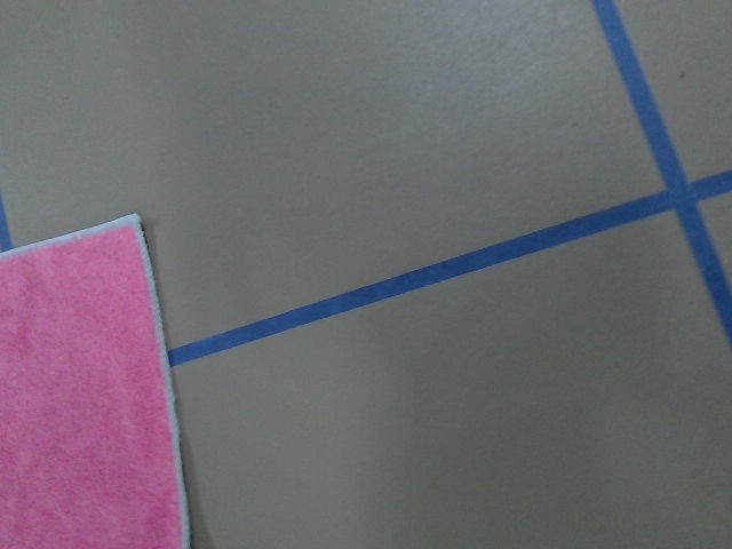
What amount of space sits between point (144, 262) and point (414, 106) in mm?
188

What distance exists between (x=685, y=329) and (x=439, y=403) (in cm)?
12.4

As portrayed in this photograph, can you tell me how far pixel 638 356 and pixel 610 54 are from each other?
15.2cm

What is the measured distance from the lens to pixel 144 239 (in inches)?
12.91

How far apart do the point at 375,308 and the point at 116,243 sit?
173 mm

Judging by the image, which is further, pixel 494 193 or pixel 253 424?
pixel 253 424

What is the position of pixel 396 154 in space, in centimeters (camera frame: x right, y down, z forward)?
(1.7, -6.5, 29.2)

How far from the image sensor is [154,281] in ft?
1.067

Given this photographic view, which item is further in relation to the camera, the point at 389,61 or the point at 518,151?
the point at 389,61

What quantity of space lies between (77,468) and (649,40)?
1.321 feet

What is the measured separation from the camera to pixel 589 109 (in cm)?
26.8

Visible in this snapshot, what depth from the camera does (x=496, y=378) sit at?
271 millimetres

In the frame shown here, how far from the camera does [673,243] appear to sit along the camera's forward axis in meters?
0.254

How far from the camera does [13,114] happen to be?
1.192 feet

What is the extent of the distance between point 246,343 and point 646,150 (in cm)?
23.6

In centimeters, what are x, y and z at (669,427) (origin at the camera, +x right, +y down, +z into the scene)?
(14.4, 7.3, 25.0)

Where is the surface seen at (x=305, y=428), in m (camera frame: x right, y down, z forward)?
(-0.034, 0.087, 0.295)

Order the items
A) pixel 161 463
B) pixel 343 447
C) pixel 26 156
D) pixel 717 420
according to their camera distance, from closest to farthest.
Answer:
pixel 717 420 < pixel 343 447 < pixel 161 463 < pixel 26 156

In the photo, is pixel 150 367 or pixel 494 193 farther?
pixel 150 367

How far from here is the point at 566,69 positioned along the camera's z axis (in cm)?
27.2

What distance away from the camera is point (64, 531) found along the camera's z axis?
322 mm

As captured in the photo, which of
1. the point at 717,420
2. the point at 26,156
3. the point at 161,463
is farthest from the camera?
the point at 26,156

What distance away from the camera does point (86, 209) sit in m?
0.342
